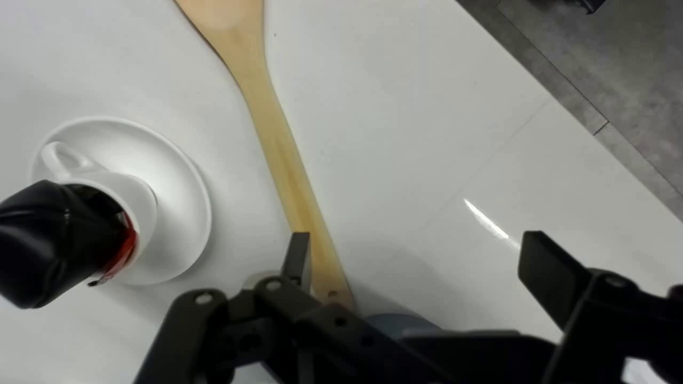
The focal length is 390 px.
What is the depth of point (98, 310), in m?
0.320
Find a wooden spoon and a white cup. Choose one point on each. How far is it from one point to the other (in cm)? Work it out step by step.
Wooden spoon: pixel (226, 20), depth ~ 23.6 cm
White cup: pixel (74, 168), depth ~ 25.6 cm
Difference across the image ~ 13.7 cm
Depth difference = 25.6 - 23.6 = 2.0 cm
Distance = sqrt(difference across the image**2 + depth difference**2) = sqrt(13.7**2 + 2.0**2) = 13.8 cm
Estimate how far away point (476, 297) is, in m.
0.297
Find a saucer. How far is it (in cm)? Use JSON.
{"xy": [119, 143], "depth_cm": 26.5}
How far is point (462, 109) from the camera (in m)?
0.250
